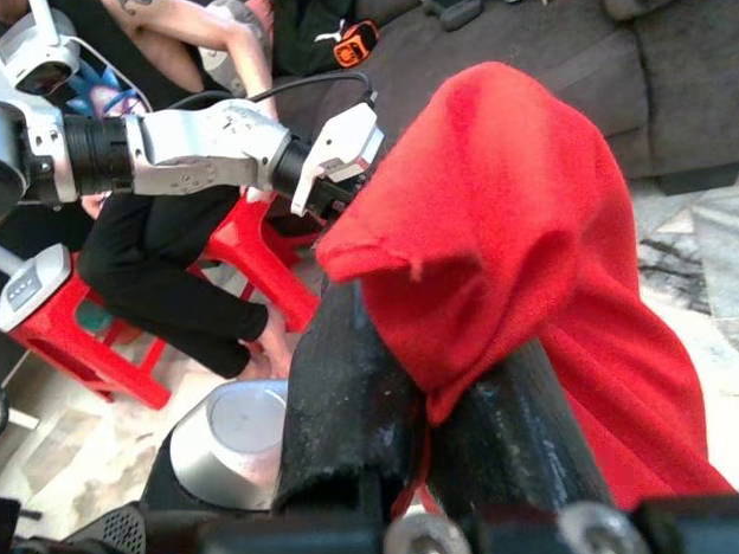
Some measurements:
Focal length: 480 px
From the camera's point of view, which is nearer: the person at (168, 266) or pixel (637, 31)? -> pixel (637, 31)
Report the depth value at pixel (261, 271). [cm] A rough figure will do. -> about 115 cm
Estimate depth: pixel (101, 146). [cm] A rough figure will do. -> about 34 cm
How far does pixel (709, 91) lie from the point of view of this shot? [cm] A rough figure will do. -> about 82 cm
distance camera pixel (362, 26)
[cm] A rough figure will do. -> about 126 cm
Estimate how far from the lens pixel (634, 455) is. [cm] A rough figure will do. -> about 11 cm
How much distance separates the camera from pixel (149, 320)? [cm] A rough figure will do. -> about 111 cm
